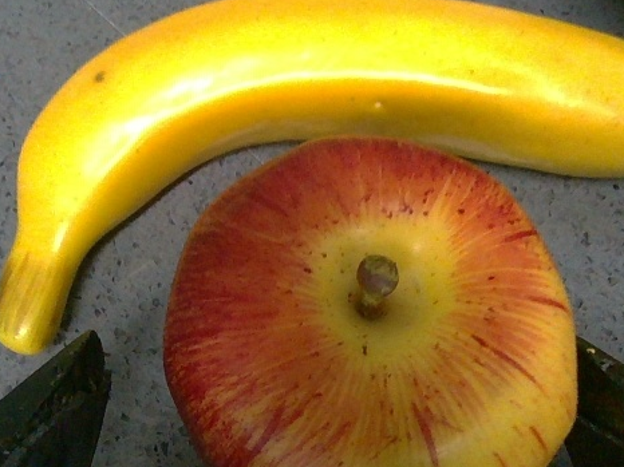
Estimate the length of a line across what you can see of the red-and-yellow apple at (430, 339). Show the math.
Actual size ≈ 6.1 cm
Opposite edges: (165, 339), (575, 339)
Apparent size = 575 - 165 = 410 px
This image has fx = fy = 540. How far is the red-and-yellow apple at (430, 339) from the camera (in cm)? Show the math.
Distance = focal length × actual size / apparent size = 540 × 6.1 / 410 = 8.0 cm
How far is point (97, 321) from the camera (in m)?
0.14
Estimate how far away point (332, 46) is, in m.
0.14
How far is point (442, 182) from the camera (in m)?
0.09
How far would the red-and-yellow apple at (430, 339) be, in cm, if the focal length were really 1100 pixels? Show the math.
Distance = focal length × actual size / apparent size = 1100 × 6.1 / 410 = 16.4 cm
